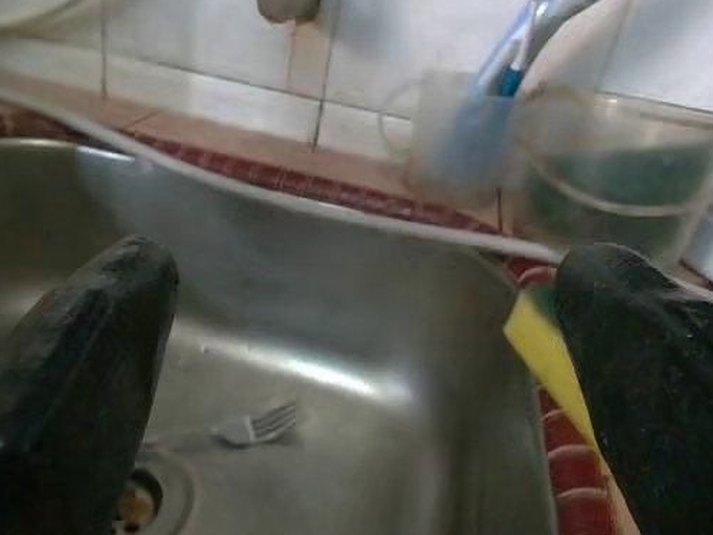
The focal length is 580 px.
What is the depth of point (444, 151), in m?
0.381
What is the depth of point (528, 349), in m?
0.248
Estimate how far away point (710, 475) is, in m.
0.062
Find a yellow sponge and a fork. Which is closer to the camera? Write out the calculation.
Yellow sponge: at (534, 332), depth ≈ 24.5 cm
Fork: at (250, 431), depth ≈ 39.9 cm
Comparison: 24.5 < 39.9
Answer: yellow sponge
